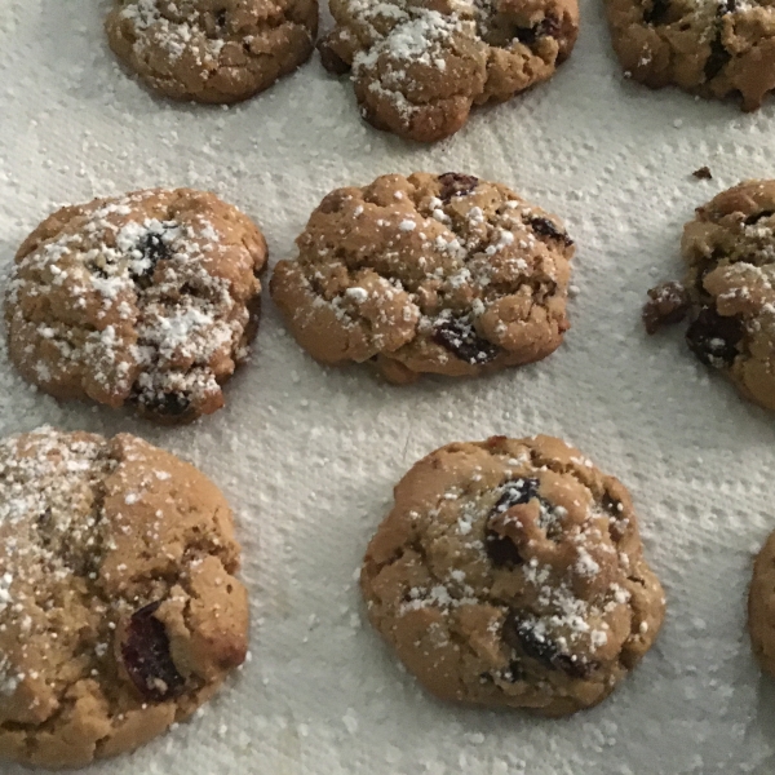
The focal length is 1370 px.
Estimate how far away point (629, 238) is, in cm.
32.0
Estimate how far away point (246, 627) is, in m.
0.279
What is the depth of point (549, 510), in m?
0.277
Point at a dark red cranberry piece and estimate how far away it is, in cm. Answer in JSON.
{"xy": [150, 656], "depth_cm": 26.8}
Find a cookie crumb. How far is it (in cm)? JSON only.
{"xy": [665, 306], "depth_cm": 30.6}
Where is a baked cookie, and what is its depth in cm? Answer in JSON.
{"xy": [513, 576], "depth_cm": 27.2}
